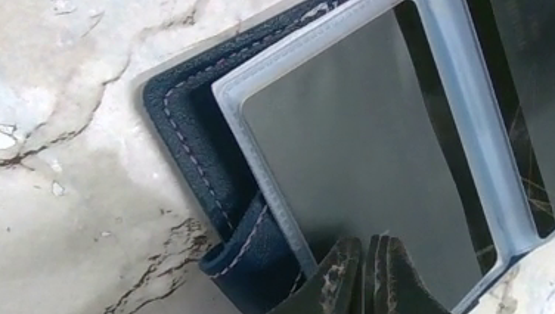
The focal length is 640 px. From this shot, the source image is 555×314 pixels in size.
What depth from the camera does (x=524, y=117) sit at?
177 millimetres

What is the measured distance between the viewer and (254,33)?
14.5cm

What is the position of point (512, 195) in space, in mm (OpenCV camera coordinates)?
(69, 11, 180)

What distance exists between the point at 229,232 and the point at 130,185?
0.079ft

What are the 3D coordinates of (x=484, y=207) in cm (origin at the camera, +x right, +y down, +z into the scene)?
(5.9, 1.4, 17.6)

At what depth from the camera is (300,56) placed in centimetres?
14.4

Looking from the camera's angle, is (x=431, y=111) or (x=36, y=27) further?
(x=431, y=111)

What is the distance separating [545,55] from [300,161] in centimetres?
8.4

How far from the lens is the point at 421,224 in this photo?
0.546 feet

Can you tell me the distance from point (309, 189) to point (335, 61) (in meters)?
0.030

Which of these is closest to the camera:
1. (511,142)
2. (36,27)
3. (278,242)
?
(36,27)

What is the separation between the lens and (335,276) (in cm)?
11.4

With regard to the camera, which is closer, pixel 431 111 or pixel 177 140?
pixel 177 140

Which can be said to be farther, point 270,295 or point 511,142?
point 511,142

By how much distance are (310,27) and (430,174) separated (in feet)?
0.167

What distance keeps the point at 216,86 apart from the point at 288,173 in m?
0.026

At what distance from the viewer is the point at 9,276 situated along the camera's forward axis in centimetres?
13.4

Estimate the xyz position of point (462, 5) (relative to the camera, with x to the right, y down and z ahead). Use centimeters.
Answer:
(4.8, -4.0, 16.2)

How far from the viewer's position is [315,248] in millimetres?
154

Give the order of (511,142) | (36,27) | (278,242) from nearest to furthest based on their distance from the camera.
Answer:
(36,27) → (278,242) → (511,142)

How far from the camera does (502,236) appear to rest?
0.595ft

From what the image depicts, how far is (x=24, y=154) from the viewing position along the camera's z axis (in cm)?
13.2

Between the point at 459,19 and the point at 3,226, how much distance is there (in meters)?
0.114
